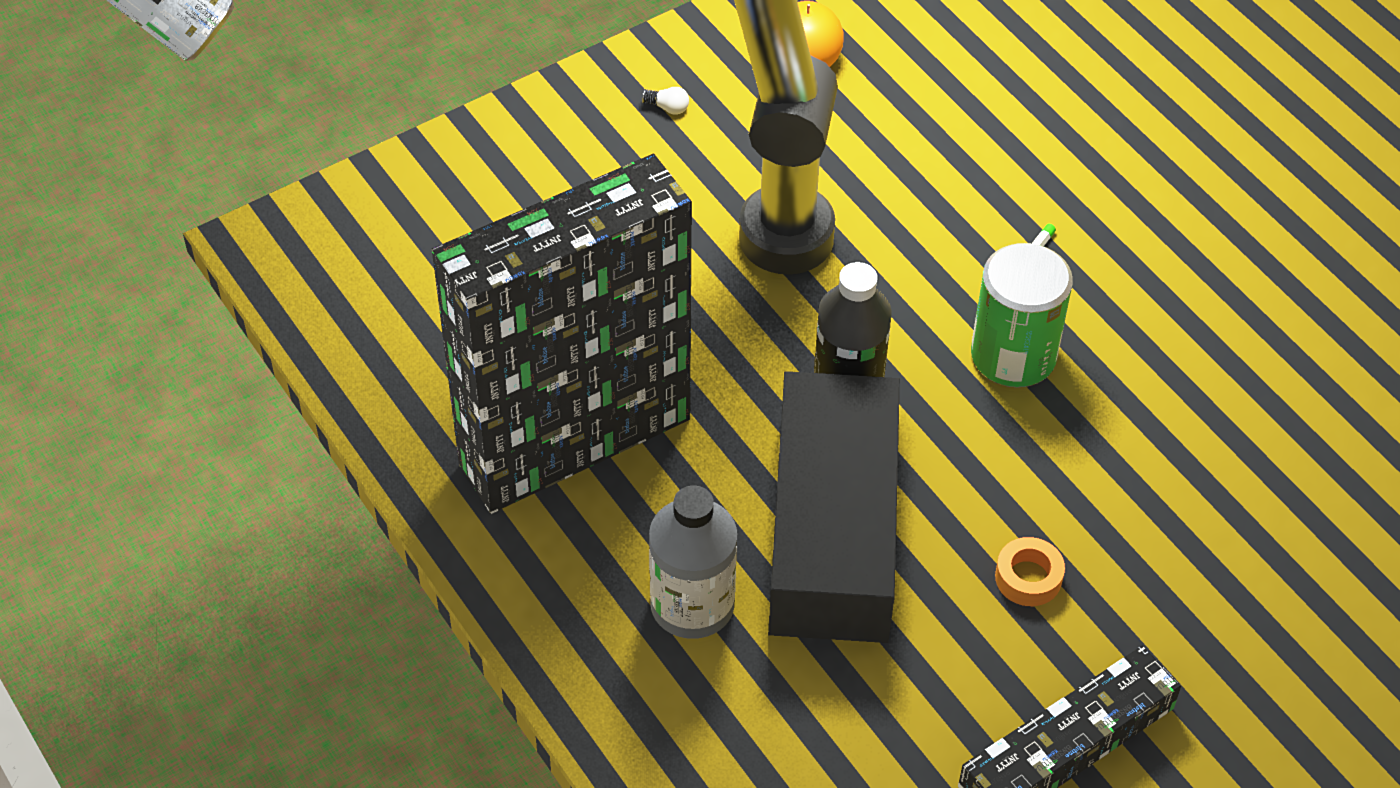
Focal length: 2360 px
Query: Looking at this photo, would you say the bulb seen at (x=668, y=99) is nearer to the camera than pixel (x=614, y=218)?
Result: No
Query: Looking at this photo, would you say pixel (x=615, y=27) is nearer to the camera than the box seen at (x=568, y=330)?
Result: No
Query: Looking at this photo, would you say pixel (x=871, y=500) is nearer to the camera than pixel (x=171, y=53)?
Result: Yes
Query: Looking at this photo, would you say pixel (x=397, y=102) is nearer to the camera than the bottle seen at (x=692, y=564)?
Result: No
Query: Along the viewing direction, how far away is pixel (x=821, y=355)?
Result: 1.96 m, roughly.
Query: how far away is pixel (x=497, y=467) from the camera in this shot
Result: Estimated at 1.89 m.
